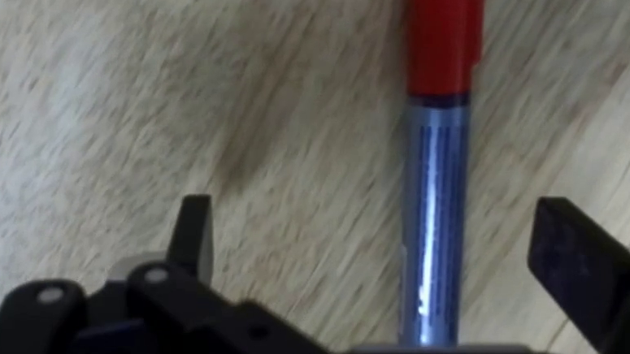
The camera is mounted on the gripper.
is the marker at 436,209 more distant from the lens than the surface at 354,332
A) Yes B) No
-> B
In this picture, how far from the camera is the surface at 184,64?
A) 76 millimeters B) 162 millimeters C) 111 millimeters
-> B
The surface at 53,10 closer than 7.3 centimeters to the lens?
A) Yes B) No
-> B
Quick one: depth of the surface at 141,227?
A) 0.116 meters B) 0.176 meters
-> B
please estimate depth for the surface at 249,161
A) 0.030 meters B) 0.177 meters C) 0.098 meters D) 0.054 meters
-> B
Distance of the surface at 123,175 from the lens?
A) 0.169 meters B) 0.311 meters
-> A
